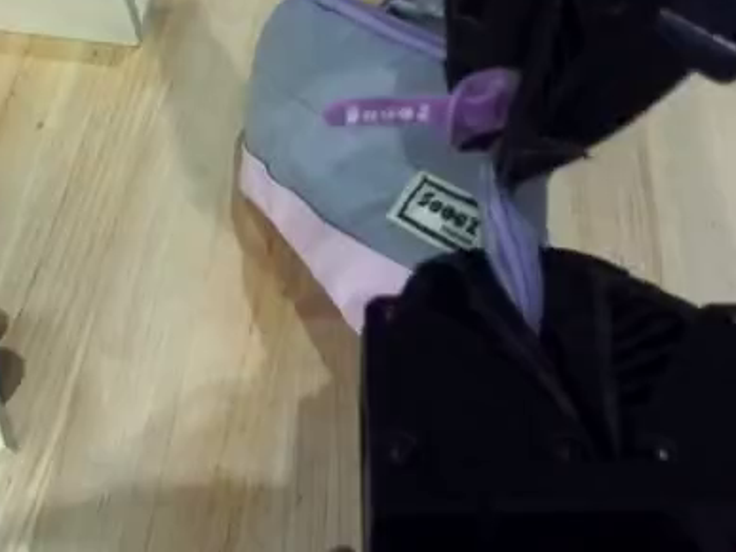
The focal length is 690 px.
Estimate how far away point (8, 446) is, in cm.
28.1
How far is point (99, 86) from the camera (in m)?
0.381
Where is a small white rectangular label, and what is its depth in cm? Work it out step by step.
Pixel: (434, 210)
Edges: (429, 240), (456, 187)
Size in the image = sqrt((456 - 429)**2 + (240 - 187)**2) = 59 px
Actual size ~ 1.7 cm
Distance from the camera = focal length * actual size / size in the image = 690 * 1.7 / 59 = 19.9 cm
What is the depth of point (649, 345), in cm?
14.9
